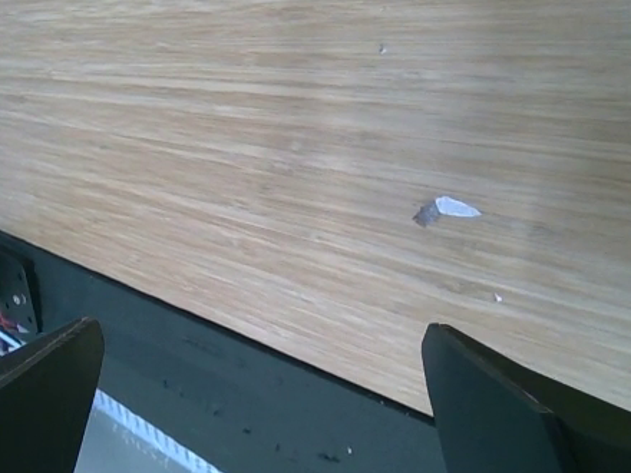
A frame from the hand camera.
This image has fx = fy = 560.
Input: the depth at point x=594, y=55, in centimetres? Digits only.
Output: 16.6
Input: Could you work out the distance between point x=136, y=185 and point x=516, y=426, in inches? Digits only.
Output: 10.5
